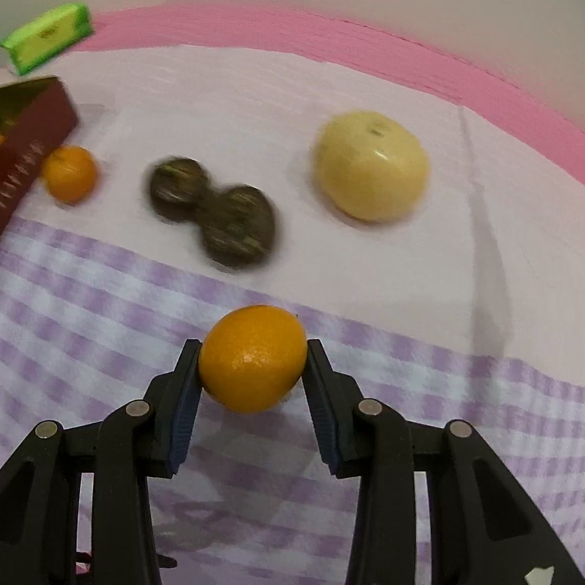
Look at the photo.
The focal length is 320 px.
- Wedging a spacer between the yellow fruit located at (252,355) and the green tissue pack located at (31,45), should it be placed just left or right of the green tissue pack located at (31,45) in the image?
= right
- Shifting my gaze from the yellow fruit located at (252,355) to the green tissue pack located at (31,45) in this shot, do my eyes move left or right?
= left
